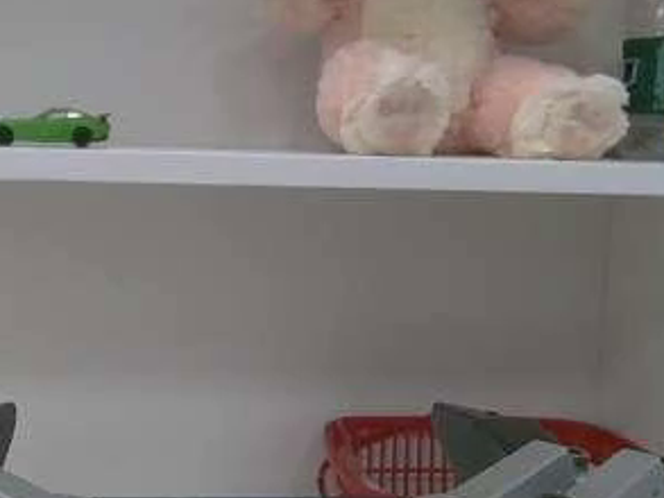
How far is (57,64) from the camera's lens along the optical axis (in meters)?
0.707

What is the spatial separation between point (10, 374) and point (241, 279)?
213mm

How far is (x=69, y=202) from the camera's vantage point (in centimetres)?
72.3

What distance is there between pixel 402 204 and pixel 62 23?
0.324 meters

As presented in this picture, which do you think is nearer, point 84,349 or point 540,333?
point 84,349

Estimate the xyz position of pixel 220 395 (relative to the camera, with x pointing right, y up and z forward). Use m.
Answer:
(-0.097, -0.126, 0.771)

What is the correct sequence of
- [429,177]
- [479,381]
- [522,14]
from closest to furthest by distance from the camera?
[429,177] → [522,14] → [479,381]

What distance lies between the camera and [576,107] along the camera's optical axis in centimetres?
58.3

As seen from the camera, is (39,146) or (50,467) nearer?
(39,146)

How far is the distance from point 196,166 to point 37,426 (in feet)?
1.173

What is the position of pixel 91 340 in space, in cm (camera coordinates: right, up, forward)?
(-20.5, -7.9, 74.2)

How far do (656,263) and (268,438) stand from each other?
1.129ft

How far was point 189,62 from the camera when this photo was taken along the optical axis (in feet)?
2.391

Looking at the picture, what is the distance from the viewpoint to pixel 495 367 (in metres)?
0.818

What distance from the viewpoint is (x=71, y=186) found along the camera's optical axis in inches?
28.37

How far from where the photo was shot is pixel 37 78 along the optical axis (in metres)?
0.705

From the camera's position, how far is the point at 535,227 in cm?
80.8

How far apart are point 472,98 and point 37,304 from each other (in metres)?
0.386

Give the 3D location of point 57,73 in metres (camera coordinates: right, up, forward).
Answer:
(-0.226, 0.145, 0.708)

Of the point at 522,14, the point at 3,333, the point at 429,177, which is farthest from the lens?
the point at 3,333

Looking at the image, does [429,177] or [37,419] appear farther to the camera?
[37,419]

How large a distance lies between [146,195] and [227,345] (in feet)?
0.480

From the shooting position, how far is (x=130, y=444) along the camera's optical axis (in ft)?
2.496
